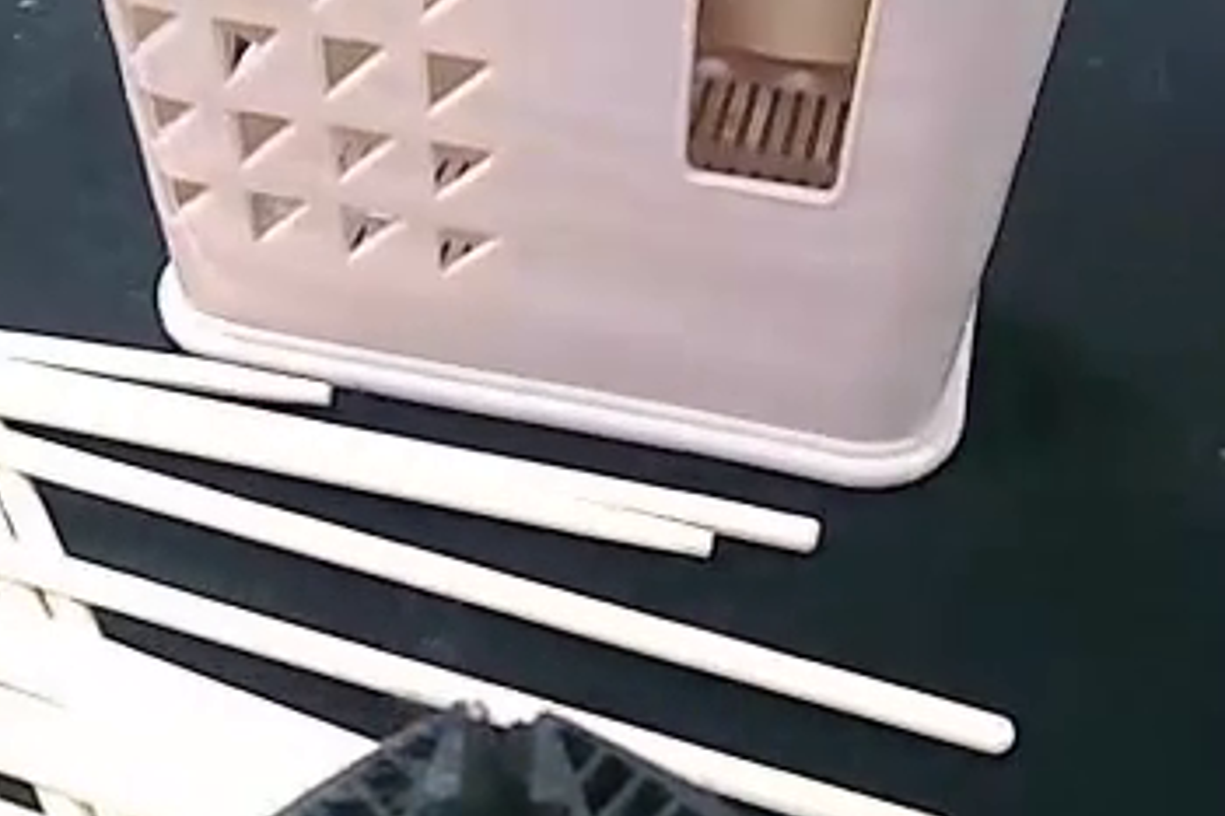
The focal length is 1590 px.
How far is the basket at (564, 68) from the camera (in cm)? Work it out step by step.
Actual span: about 13.8 cm
Opposite edges: (120, 68), (1044, 68)
Apparent span = 1044 - 120 = 924 px
Depth = focal length * actual span / apparent span = 1590 * 13.8 / 924 = 23.7 cm
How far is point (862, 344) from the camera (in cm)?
24.7
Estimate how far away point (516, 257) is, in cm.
25.5
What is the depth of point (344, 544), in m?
0.24
